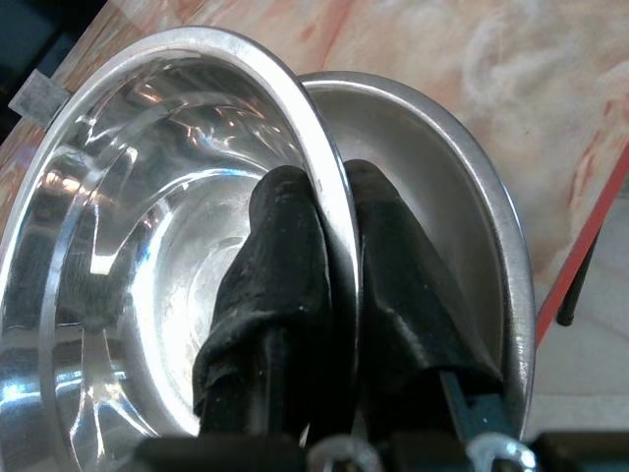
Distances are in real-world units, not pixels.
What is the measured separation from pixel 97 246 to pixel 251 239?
0.12 m

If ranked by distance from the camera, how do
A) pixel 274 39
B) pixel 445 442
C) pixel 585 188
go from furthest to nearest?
pixel 274 39
pixel 585 188
pixel 445 442

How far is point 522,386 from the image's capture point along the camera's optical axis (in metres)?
0.08

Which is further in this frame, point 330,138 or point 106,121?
point 106,121

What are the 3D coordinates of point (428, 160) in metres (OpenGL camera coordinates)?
(0.037, 0.021, -0.121)

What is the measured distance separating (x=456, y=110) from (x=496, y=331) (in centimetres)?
10.1

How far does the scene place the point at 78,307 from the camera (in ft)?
0.51

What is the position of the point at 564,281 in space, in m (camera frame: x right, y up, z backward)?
(0.072, -0.015, -0.109)

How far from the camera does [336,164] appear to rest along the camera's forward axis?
6.9 cm

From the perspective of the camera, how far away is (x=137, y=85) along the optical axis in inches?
4.75

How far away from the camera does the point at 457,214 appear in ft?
0.36

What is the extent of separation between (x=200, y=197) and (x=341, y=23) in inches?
5.94

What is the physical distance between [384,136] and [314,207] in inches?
3.16

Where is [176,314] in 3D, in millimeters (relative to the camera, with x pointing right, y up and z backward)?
(-51, -32, -149)

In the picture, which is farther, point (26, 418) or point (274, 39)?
point (274, 39)

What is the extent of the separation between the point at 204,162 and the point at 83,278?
0.230 ft

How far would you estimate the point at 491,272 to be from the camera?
94 millimetres

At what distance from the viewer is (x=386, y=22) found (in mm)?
207

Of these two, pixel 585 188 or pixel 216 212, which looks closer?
pixel 585 188

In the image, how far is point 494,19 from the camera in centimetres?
16.6

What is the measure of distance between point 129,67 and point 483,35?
0.14m

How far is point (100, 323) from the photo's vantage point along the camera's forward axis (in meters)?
0.15

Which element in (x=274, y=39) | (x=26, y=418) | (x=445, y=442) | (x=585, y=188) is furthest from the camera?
(x=274, y=39)
